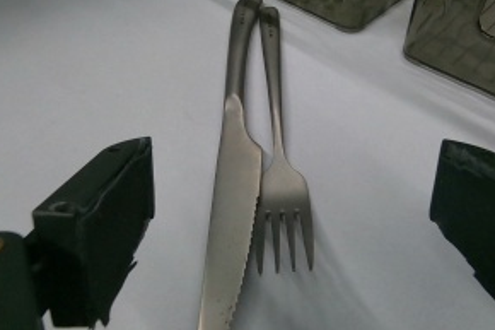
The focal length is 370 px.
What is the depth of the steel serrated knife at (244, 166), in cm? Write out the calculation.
Physical size ≈ 2.0 cm
Edges: (217, 163), (260, 168)
Apparent size = √((260 − 217)² + (168 − 163)²) = 43 px
Depth = focal length × physical size / apparent size = 370 × 2.0 / 43 = 17.2 cm
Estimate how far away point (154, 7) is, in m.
0.274
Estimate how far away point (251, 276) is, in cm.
13.8
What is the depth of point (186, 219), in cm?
15.5
